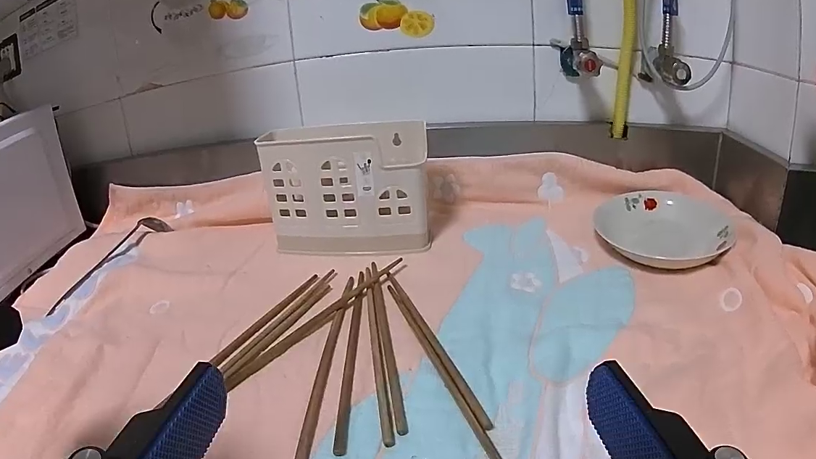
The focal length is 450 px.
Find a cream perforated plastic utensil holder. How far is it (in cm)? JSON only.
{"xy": [345, 188], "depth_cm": 49.7}
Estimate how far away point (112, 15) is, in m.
0.555
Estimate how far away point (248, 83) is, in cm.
60.5
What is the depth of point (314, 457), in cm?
27.7
